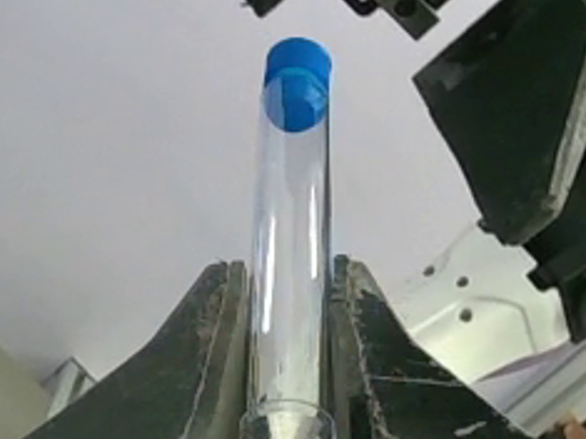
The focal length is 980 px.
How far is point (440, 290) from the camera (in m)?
0.506
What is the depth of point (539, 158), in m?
0.197
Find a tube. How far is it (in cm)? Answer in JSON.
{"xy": [285, 432], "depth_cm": 12.2}
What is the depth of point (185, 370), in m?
0.098
